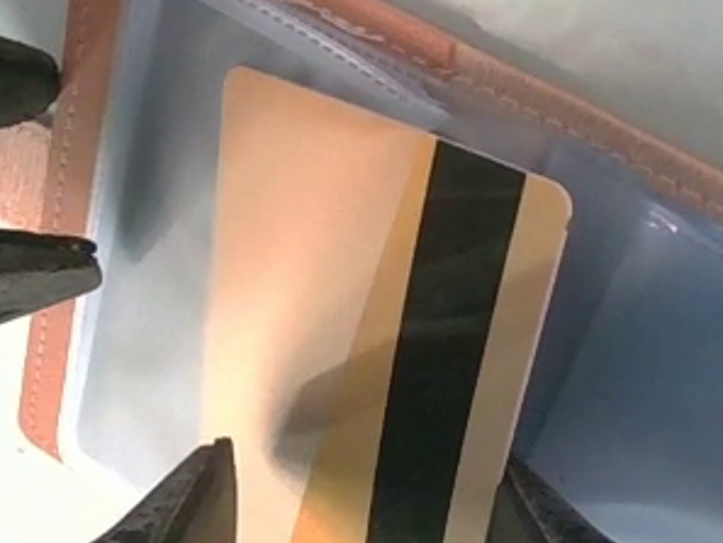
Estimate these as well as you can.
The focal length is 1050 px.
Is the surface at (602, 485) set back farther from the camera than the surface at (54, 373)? no
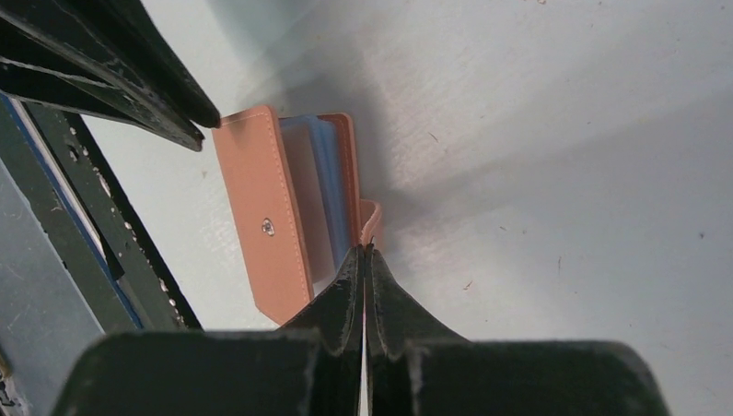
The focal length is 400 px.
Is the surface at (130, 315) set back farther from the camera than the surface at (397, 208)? yes
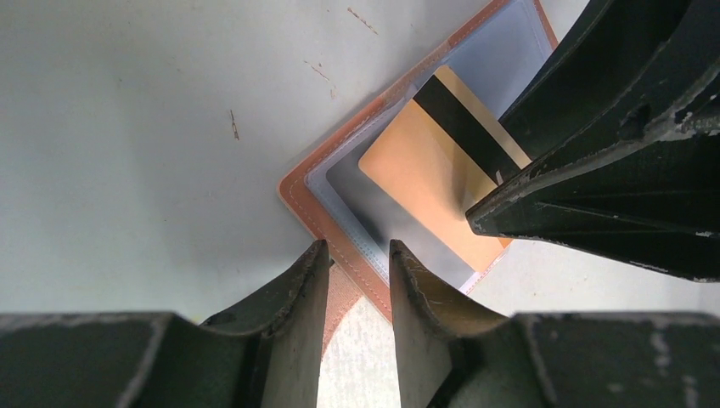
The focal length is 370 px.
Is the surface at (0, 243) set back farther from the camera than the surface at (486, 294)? no
